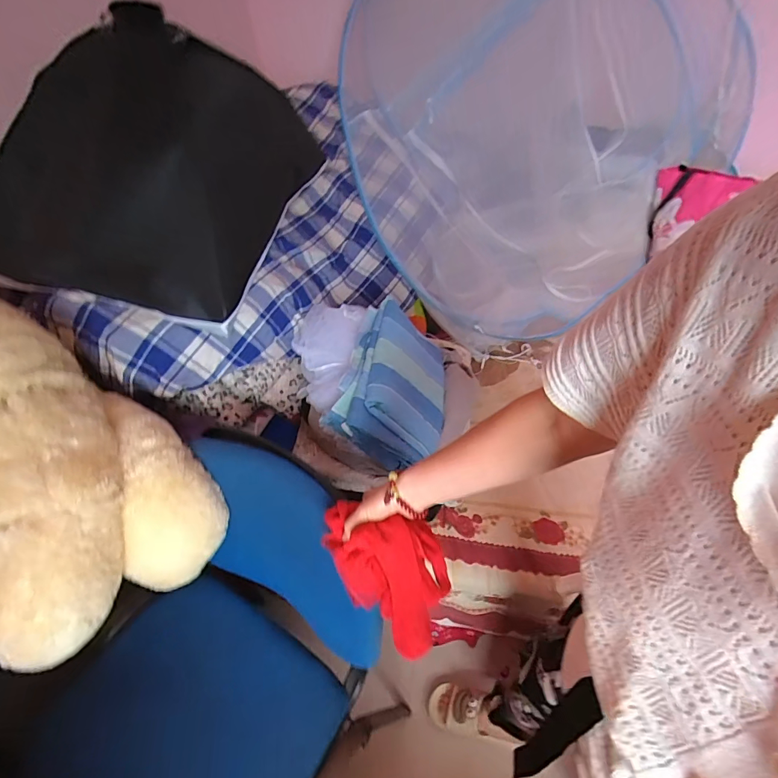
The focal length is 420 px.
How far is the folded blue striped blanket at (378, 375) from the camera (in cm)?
100.2
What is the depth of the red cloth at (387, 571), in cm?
58.7
